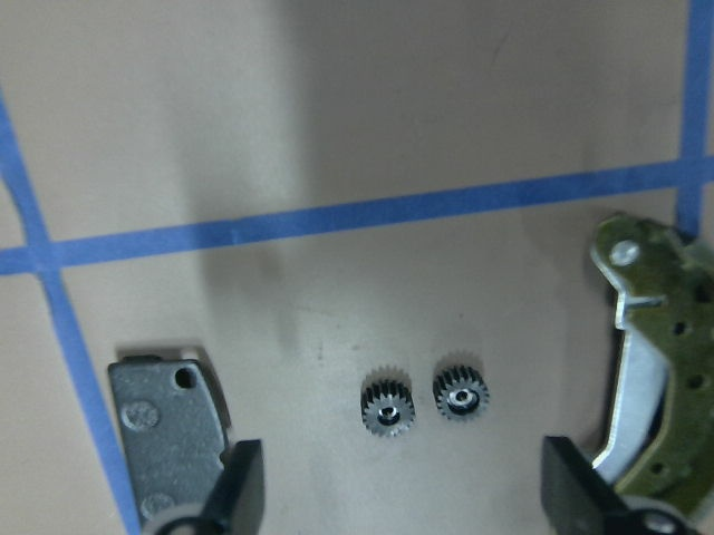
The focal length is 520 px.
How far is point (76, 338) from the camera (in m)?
0.201
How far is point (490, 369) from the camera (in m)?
0.216
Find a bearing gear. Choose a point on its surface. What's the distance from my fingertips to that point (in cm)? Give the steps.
Where the fingertips would meet: pixel (400, 454), depth ~ 16.0 cm
Bearing gear: pixel (387, 406), depth ~ 21.0 cm
Forward = object depth - fingertip depth = 21.0 - 16.0 = 5.0 cm
Right of the fingertips ~ -0.1 cm
Down from the fingertips ~ -0.2 cm
Total distance = sqrt(forward**2 + right**2 + down**2) = sqrt(5.0**2 + (-0.1)**2 + (-0.2)**2) = 5.0 cm
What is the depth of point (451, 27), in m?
0.172
